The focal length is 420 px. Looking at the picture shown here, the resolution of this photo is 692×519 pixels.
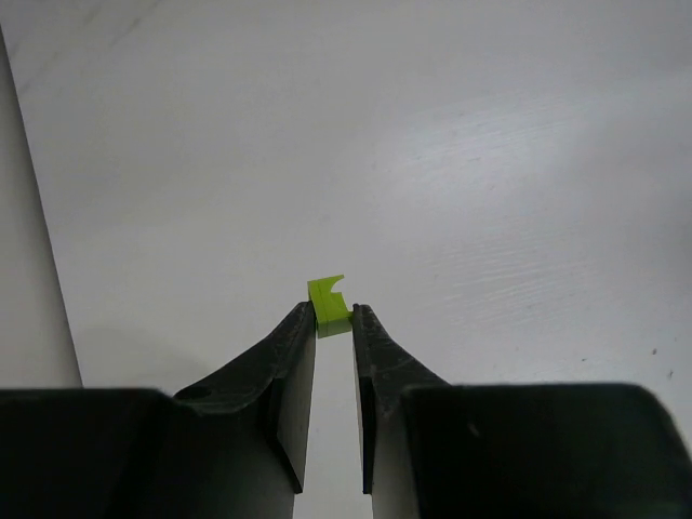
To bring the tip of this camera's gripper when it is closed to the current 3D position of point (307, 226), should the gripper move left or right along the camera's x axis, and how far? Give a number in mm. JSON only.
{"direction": "left", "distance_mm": 32}

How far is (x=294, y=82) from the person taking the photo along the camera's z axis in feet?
1.278

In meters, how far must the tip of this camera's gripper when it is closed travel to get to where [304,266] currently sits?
0.244

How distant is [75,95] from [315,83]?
0.219 meters

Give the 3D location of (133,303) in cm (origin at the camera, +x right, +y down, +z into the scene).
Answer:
(-19.6, 3.4, 38.3)

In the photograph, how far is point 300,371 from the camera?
3.93 inches

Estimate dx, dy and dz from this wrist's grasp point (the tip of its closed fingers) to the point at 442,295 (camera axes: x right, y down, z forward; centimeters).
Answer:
(9.3, 1.2, 24.6)

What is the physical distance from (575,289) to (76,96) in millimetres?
497

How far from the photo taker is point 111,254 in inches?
15.04

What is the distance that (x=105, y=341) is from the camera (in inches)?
15.02

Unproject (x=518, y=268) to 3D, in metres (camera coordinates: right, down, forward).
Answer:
(0.160, 0.003, 0.398)

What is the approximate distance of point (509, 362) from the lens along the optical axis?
1.307 feet

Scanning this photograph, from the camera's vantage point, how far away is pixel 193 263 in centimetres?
38.6

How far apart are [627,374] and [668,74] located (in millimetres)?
292

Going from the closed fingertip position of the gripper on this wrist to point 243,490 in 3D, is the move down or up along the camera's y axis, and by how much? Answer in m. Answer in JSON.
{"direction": "down", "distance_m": 0.016}

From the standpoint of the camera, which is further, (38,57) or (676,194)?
(676,194)

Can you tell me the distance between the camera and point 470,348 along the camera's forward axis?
0.397 meters

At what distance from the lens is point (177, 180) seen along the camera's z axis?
385 mm

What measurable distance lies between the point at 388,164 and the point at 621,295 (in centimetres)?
25.6

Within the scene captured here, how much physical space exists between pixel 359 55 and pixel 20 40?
1.008 feet

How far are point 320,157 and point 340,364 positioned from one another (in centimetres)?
19.3

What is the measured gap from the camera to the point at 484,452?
0.031 meters

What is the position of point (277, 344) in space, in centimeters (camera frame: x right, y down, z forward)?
(-1.7, 1.9, 10.2)
